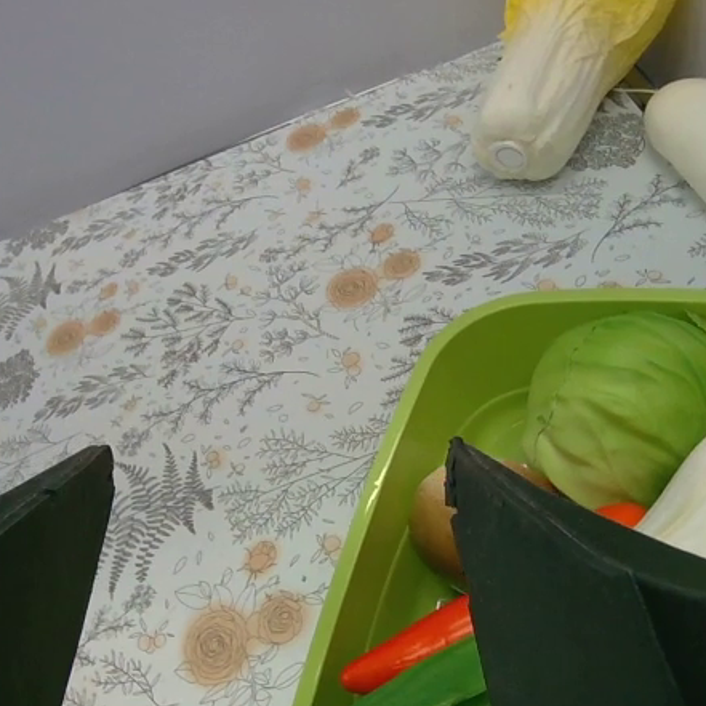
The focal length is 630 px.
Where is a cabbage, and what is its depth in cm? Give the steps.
Pixel: (629, 388)
Edges: (546, 473), (702, 333)
Apparent size = sqrt((702 - 546)^2 + (473 - 333)^2) = 210 px
Real size ≈ 8.8 cm
Distance = focal length * real size / apparent size = 630 * 8.8 / 210 = 26.4 cm
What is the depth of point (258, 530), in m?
0.39
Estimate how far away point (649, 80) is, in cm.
49.0
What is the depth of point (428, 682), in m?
0.20
